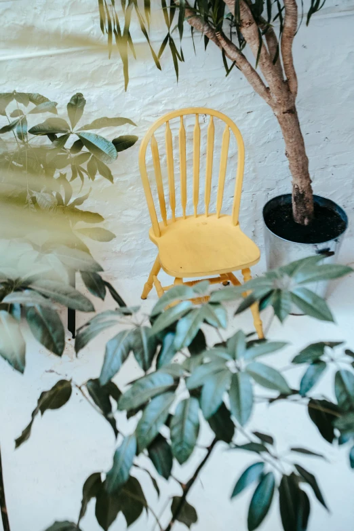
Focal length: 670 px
The chair backrest located at (194, 165) is roughly 0.44 meters across.
The black plant pot located at (302, 237) is roughly 0.33 meters across.
The bare branch located at (244, 67) is roughly 0.04 meters across.
